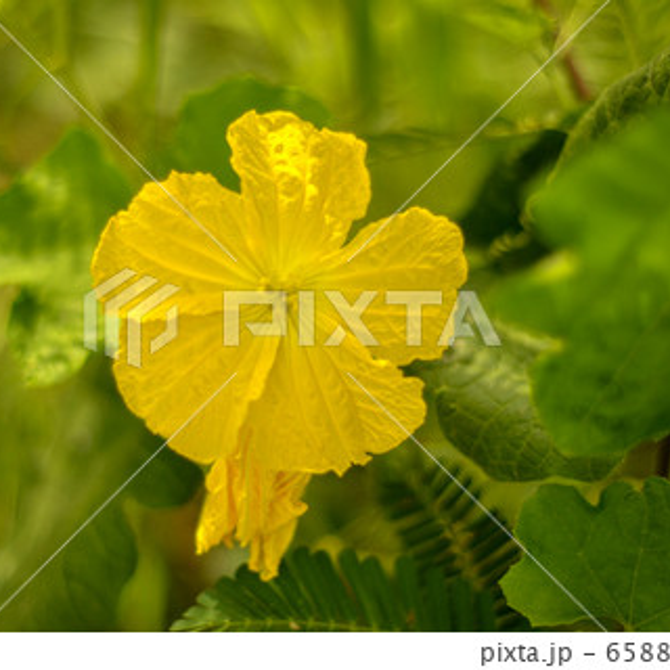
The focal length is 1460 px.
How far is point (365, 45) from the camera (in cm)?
41.0
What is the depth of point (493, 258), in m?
0.351
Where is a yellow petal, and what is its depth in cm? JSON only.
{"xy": [331, 409], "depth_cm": 28.0}
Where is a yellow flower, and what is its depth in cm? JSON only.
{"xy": [294, 367], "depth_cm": 28.2}
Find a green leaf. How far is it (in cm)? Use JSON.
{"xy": [340, 597], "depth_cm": 32.0}
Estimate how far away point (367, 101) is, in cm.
41.4
